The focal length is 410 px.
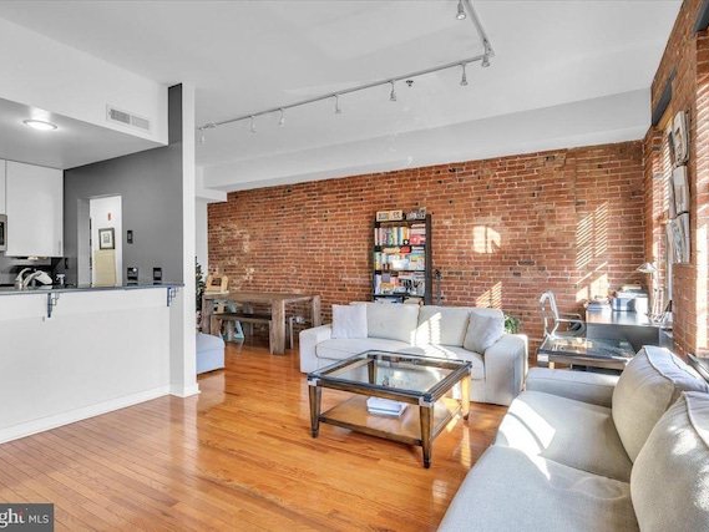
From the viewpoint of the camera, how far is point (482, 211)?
17.3ft

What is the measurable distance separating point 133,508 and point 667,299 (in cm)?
443

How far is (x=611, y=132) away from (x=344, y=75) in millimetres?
2754

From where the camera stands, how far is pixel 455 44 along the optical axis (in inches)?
124

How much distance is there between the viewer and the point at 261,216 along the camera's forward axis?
7279 mm

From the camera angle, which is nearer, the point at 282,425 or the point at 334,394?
the point at 282,425

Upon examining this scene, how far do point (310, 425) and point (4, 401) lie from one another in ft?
6.94

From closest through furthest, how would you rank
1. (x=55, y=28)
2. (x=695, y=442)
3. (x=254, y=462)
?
(x=695, y=442) → (x=254, y=462) → (x=55, y=28)

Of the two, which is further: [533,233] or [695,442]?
[533,233]

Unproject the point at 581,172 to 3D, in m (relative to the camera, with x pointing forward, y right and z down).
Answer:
(4.71, 2.66, -1.09)

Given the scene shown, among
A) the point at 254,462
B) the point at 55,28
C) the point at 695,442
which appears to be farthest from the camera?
the point at 55,28

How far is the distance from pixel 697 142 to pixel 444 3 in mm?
1729

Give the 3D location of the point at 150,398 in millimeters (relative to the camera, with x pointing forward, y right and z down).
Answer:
(3780, -1854, 1202)

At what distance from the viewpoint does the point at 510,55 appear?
10.8 feet

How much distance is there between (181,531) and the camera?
1.88 metres

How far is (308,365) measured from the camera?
14.6 ft

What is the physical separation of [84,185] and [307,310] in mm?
3449

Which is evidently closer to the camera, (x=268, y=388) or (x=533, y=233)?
(x=268, y=388)

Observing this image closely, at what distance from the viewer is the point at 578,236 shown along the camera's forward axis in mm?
4751

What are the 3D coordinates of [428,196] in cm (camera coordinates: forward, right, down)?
(568, 103, -97)

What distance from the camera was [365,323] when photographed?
4.55 meters

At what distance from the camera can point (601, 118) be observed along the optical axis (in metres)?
4.09

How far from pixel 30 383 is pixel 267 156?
4330 mm
